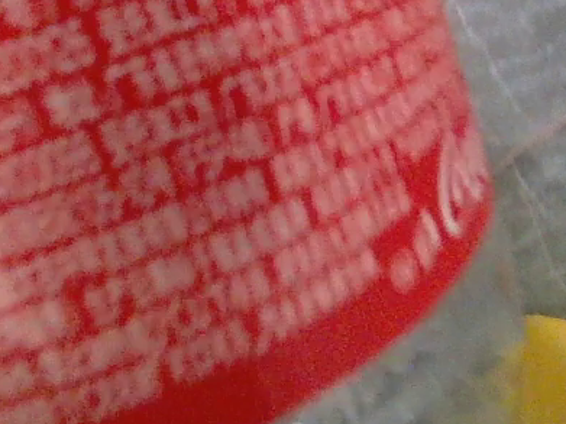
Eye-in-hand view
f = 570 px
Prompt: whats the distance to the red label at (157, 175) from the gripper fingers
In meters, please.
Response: 0.051 meters.

